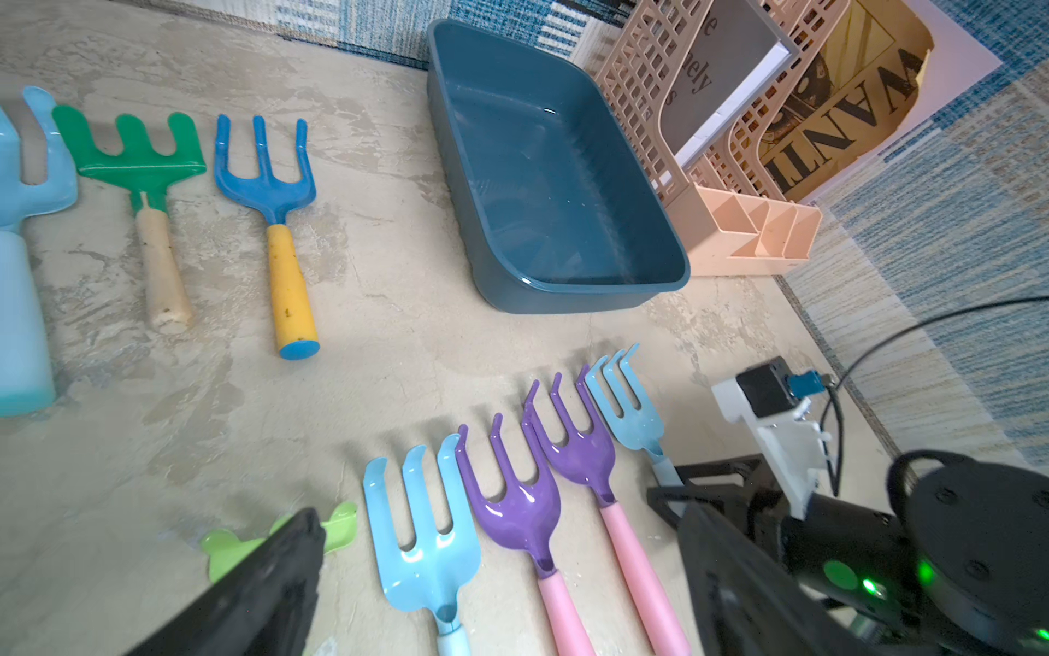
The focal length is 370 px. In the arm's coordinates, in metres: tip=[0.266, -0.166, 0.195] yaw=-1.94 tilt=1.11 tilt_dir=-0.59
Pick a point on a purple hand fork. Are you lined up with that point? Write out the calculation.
Purple hand fork: pixel (519, 520)
Spot straight below the gripper: (396, 559)
Error right in the picture ≈ 0.083 m
Error up in the picture ≈ 0.024 m
Picture right, in the arm's axes = (cos(yaw), sin(yaw)) = (cos(-1.94), sin(-1.94)) = (-0.361, -0.933)
Picture up, in the arm's axes = (-sin(yaw), cos(yaw)) = (0.933, -0.361)
Move = error right × picture right + error up × picture up = 0.083 × (-0.361, -0.933) + 0.024 × (0.933, -0.361) = (-0.008, -0.086) m
Target = tip + move = (0.266, -0.166) + (-0.008, -0.086) = (0.258, -0.252) m
Length of the move = √((-0.008)² + (-0.086)²) = 0.086 m
Lined up (within 0.02 m)? 0.086 ≥ 0.02, so no
